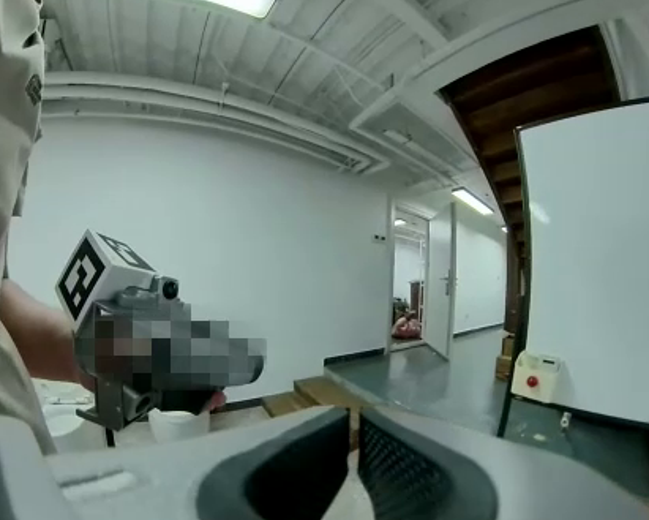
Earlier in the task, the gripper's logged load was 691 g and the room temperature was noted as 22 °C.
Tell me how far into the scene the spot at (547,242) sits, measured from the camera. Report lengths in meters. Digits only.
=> 0.53
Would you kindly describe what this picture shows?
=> It shows an indoor room with white walls, ceiling pipes, an open door and a board on the right, while a person on the left holds a device with a patterned cube, with dark gripper fingers at the bottom edge.
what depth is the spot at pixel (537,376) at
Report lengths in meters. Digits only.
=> 0.42
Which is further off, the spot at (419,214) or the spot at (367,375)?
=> spot at (419,214)
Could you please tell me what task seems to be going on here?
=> Someone seems to be holding up or operating a handheld device with a patterned cube on it, though the exact goal isn't clear.
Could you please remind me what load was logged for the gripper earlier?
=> 691 g
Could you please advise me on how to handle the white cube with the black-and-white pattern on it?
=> Hold it by its mount and keep the printed faces clean and uncovered so the pattern stays readable.
